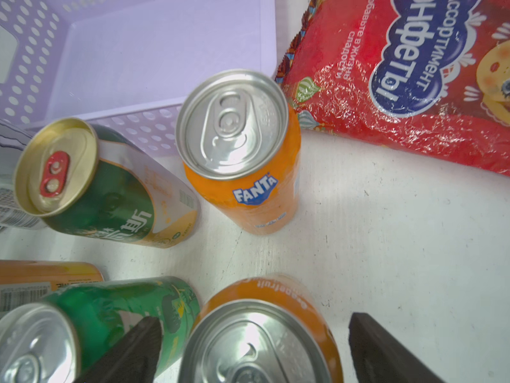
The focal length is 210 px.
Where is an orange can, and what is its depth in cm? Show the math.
Pixel: (238, 136)
Edges: (178, 149), (299, 153)
Size in the image = √((299 − 178)² + (153 − 149)²) = 121 px
True size ≈ 5.8 cm
Depth = focal length × true size ÷ size in the image = 210 × 5.8 ÷ 121 = 10.1 cm
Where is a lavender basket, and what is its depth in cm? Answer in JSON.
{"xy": [105, 61], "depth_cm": 29.8}
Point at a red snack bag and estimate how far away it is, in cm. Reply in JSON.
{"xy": [408, 75], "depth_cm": 16.7}
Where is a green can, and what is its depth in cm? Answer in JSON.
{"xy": [51, 337], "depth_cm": 9.0}
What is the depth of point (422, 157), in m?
0.188
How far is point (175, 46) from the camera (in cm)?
28.0
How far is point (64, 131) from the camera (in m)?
0.125
